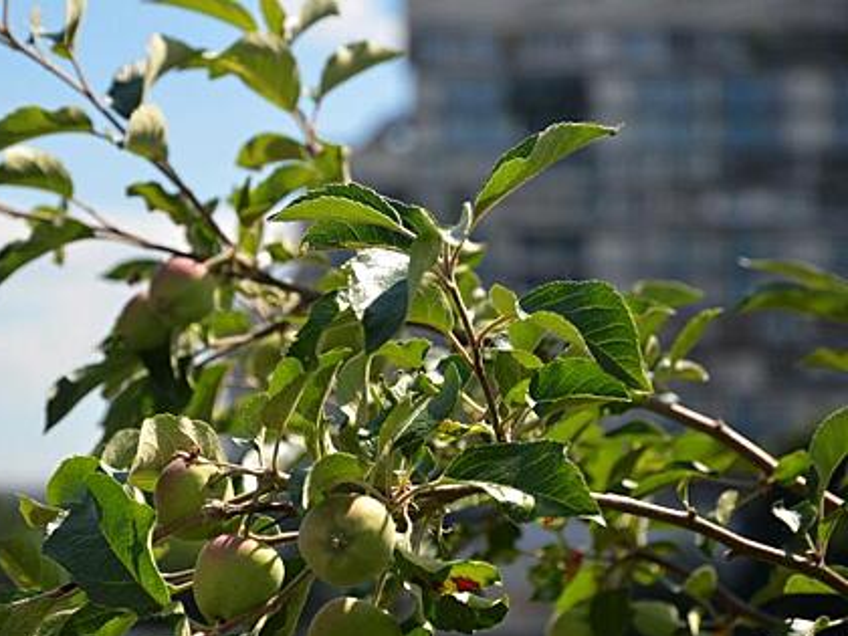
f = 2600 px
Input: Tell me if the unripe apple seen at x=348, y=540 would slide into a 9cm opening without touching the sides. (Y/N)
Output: Y.
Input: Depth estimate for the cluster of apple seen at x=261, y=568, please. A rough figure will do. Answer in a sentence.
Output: Judging by eye, the cluster of apple seen at x=261, y=568 is 116cm from the camera.
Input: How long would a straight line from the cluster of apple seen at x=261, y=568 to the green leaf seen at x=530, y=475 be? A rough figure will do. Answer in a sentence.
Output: The direct distance between the cluster of apple seen at x=261, y=568 and the green leaf seen at x=530, y=475 works out to 13cm.
